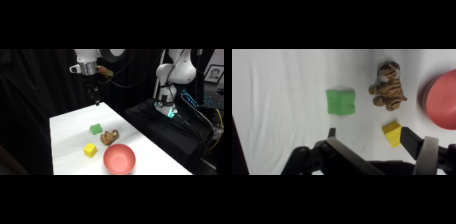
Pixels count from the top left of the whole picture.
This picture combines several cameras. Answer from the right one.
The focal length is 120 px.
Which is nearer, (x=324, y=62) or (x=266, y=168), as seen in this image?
(x=324, y=62)

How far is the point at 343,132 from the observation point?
1.456ft

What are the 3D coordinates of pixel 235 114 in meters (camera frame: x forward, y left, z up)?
(0.458, 0.412, -0.003)

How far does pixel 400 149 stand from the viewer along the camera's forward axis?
0.444 m

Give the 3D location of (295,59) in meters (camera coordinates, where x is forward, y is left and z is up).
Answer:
(0.391, 0.158, 0.175)

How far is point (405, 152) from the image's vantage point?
17.55 inches

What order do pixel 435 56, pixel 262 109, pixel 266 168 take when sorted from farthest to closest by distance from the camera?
pixel 266 168, pixel 262 109, pixel 435 56

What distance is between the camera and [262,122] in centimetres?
45.8

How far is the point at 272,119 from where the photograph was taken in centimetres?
45.2

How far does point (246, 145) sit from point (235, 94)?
0.206 m

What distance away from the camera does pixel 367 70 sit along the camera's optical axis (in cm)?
38.3

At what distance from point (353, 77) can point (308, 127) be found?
24.1 centimetres

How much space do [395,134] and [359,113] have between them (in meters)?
0.133

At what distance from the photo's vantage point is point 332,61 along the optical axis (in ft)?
1.258

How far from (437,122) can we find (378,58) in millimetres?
267

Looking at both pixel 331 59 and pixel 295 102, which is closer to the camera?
pixel 331 59

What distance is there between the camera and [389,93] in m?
0.337
